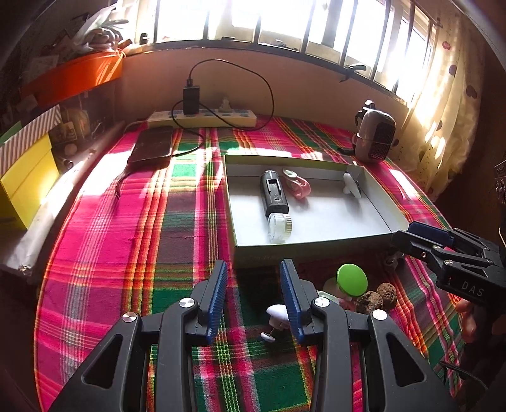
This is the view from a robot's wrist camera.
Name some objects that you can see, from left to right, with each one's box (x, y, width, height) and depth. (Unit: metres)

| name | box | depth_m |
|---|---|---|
| black plastic device | [115, 126, 58, 73] | 0.284 |
| white power strip | [147, 109, 109, 19] | 0.408 |
| black power adapter | [183, 79, 17, 36] | 0.372 |
| shallow white box | [225, 155, 183, 112] | 0.236 |
| black plastic device | [260, 170, 29, 47] | 0.219 |
| white plastic hook | [260, 304, 30, 39] | 0.127 |
| clear plastic cap | [268, 213, 24, 29] | 0.185 |
| pink plastic clip | [282, 169, 29, 31] | 0.246 |
| green round lid | [337, 263, 31, 34] | 0.147 |
| white plastic hook | [343, 172, 18, 26] | 0.271 |
| gray portable speaker | [352, 106, 44, 56] | 0.357 |

